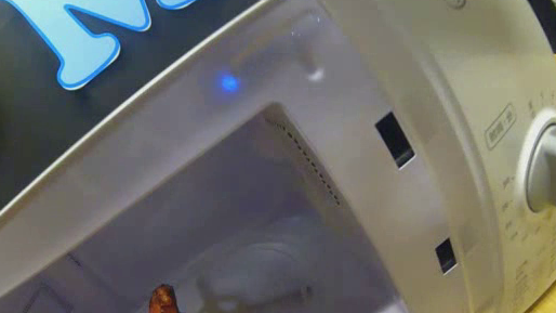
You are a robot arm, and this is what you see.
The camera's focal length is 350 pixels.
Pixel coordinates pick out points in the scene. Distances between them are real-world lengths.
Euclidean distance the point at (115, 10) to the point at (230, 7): 17.7cm
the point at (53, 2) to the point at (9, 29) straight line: 9.0cm
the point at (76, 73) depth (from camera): 45.8cm
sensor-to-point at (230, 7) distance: 50.2cm
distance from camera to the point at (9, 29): 41.2cm
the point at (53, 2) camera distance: 42.5cm
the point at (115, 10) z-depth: 45.7cm
